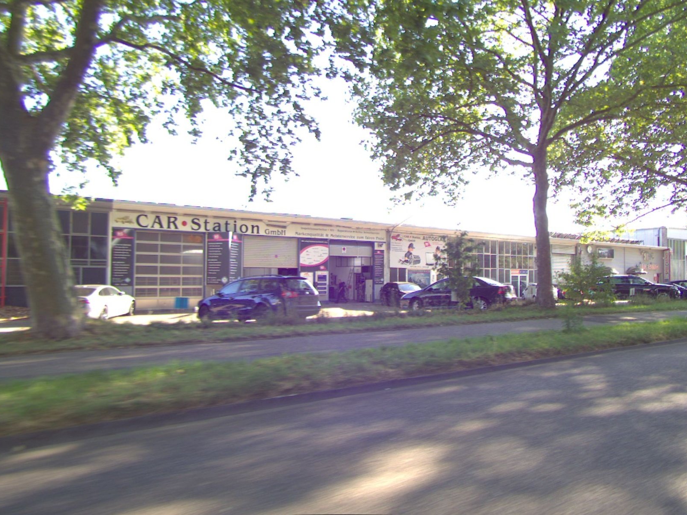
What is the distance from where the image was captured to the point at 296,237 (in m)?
26.5

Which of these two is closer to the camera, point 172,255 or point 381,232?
point 172,255

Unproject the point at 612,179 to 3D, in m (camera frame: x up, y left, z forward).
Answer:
(4.58, -16.45, 25.81)

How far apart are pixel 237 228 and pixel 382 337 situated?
17385mm

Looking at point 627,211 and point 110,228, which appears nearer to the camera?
point 110,228

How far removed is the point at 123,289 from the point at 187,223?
14.9 ft

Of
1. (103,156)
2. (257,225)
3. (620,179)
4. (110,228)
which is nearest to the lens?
(103,156)

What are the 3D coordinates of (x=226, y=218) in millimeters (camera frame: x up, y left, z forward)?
(2144, 6648, 24086)

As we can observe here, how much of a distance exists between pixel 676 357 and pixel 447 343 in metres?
4.03

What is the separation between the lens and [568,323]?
9.78 metres

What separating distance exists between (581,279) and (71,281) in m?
17.8

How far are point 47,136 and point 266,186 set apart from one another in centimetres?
566

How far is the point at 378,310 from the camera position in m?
12.4

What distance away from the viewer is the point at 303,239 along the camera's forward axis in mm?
26544

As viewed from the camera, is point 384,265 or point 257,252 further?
point 384,265

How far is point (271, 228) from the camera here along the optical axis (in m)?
25.4

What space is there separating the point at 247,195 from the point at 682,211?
115 feet

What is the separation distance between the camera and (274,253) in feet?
84.1

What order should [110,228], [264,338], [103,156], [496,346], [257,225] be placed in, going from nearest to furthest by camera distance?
1. [496,346]
2. [264,338]
3. [103,156]
4. [110,228]
5. [257,225]

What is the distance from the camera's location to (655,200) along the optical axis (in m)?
26.2

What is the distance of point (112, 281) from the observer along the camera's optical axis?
831 inches

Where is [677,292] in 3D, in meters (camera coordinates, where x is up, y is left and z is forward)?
(-1.81, -17.93, 22.62)

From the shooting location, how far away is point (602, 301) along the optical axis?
17.7 metres
